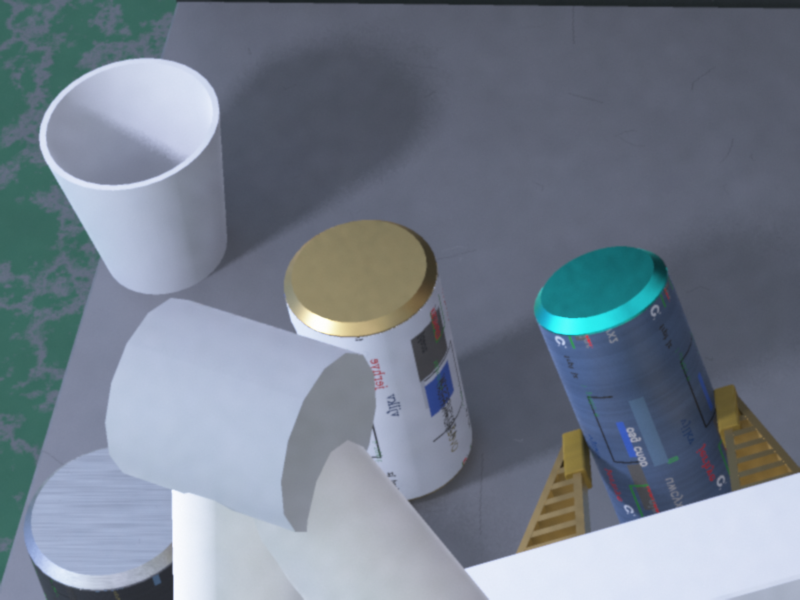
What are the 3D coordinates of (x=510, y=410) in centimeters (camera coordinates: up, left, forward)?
(-5.0, -5.0, 146.7)

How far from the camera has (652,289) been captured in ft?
3.960

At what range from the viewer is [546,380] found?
1475 mm

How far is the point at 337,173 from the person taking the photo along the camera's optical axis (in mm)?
1582

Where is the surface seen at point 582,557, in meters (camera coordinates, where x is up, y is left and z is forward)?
(-0.091, -0.065, 1.149)

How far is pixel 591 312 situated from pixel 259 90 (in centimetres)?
45.9

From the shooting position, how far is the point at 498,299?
151.2cm

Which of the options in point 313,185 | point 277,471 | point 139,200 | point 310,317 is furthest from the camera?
point 313,185

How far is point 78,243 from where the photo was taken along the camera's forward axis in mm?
2582

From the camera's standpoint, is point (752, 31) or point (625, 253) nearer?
point (625, 253)

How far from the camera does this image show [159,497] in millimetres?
1320

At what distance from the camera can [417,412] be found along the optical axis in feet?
4.579

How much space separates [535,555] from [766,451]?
0.105 meters

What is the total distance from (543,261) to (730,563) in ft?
1.391

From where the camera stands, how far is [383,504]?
94.0cm

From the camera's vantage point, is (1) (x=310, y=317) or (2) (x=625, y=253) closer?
(2) (x=625, y=253)

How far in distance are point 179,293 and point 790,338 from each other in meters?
0.293
